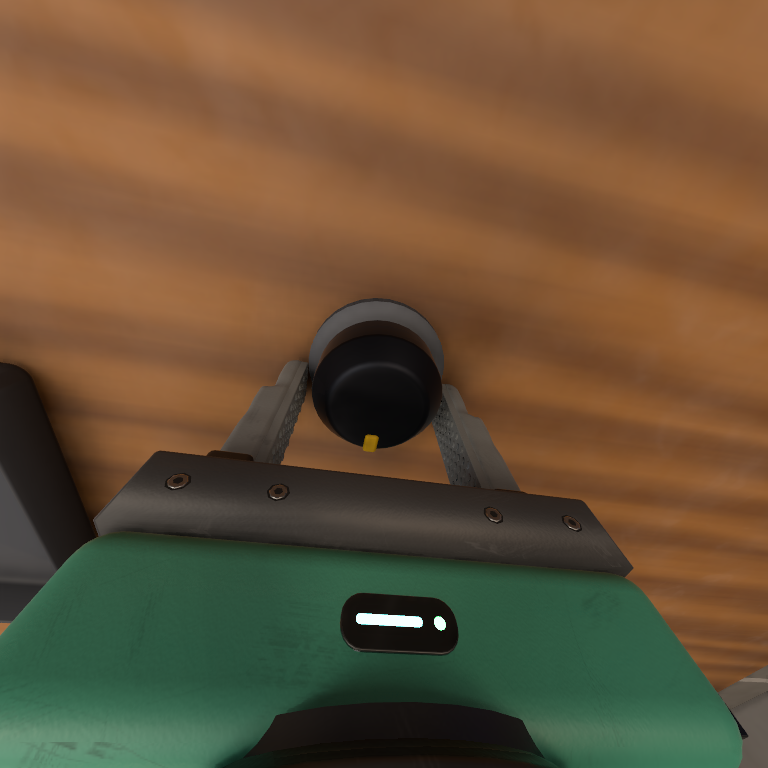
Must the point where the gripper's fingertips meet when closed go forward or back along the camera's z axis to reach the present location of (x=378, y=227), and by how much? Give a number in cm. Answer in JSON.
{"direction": "back", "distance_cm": 3.5}

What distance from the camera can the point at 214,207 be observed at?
124 mm

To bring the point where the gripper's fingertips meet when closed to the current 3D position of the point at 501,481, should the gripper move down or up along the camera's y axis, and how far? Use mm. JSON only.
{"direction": "down", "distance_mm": 30}

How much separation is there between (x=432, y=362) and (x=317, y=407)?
51 mm

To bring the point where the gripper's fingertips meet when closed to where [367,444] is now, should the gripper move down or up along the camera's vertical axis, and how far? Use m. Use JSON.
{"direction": "down", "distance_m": 0.023}

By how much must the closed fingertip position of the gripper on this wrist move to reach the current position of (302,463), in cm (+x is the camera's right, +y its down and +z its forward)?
(-4.4, 4.7, 2.8)

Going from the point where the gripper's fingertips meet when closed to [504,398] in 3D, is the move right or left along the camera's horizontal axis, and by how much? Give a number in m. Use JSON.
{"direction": "right", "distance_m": 0.074}

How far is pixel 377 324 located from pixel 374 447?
2.05 inches

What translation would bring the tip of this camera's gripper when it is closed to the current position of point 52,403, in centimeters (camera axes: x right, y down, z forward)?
(-17.2, 0.8, 0.1)

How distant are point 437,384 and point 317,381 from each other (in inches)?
1.92

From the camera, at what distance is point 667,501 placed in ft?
0.73

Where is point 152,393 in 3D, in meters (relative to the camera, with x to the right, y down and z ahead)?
(-0.124, 0.005, 0.165)

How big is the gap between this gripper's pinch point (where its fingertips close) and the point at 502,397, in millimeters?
74

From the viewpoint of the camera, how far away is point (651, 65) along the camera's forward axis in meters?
0.11

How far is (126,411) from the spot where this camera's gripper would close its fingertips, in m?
0.14

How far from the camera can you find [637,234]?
13.4 cm

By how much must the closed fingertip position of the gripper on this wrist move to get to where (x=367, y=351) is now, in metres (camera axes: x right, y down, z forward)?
(0.000, -0.015, -0.049)

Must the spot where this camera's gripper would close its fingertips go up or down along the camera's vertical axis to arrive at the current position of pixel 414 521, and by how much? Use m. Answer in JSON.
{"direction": "down", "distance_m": 0.028}

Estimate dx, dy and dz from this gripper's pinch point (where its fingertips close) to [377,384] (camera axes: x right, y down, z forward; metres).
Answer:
(0.004, -0.002, -0.047)

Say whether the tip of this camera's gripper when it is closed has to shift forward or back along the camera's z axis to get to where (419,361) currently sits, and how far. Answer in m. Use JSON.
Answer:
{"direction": "back", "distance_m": 0.045}
